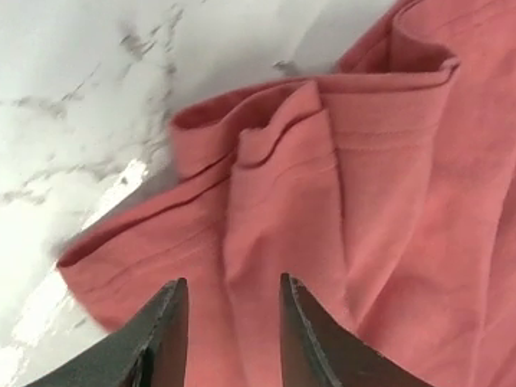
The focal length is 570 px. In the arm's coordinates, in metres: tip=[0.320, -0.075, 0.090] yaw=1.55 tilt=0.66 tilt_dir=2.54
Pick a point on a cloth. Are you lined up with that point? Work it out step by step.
Cloth: pixel (473, 189)
Going straight down, the gripper lands at: (153, 209)
Offset right in the image ≈ 0.146 m
Offset up in the image ≈ -0.005 m (measured parallel to the ground, though from here the point appears above the landing spot)
Image right, in the arm's axes = (cos(yaw), sin(yaw)) = (cos(1.55), sin(1.55)) = (0.021, 1.000)
Image up, in the arm's axes = (-sin(yaw), cos(yaw)) = (-1.000, 0.021)
Move = offset right × image right + offset up × image up = 0.146 × (0.021, 1.000) + (-0.005) × (-1.000, 0.021) = (0.008, 0.146) m
New position = tip + move = (0.320, -0.075) + (0.008, 0.146) = (0.328, 0.071) m
Length of the move = √(0.008² + 0.146²) = 0.146 m
Lined up (within 0.02 m)? 0.146 ≥ 0.02, so no
